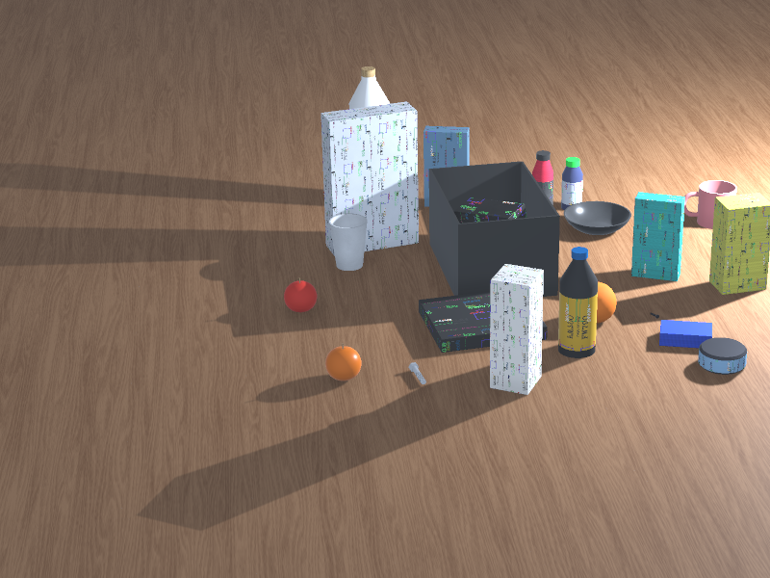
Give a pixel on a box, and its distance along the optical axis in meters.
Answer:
(657, 236), 3.271 meters

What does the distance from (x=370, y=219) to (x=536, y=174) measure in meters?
0.392

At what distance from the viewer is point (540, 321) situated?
2893mm

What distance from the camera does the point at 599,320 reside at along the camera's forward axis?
3.112m

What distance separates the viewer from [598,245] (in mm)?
3468

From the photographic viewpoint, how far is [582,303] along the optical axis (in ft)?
9.731

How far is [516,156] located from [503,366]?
3.798ft

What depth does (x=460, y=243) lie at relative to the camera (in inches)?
124.81

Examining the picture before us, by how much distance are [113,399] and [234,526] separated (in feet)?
1.570

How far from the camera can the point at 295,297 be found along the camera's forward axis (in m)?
3.174

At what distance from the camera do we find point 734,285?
10.616 ft

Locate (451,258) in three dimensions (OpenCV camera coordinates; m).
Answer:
(0.132, -0.060, 3.251)

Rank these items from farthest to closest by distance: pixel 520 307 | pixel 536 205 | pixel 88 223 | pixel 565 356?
pixel 88 223, pixel 536 205, pixel 565 356, pixel 520 307

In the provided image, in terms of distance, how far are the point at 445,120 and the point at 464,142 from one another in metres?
0.600

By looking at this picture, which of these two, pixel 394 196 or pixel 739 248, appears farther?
pixel 394 196

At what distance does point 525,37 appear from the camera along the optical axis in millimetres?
4828

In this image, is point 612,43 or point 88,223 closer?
point 88,223

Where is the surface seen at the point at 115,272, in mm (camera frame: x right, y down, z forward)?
(-556, -35, 3398)
